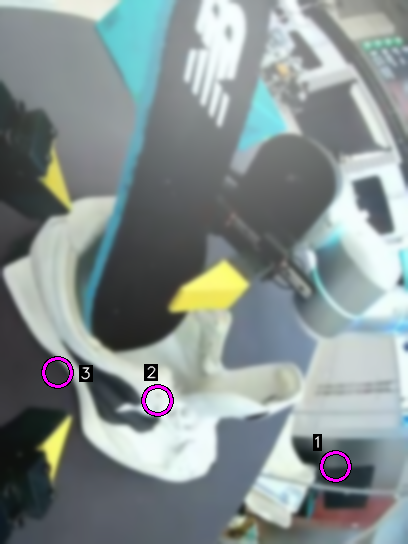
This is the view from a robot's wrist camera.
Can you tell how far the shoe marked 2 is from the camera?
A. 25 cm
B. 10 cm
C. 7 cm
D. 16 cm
D
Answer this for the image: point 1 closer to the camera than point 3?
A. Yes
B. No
B
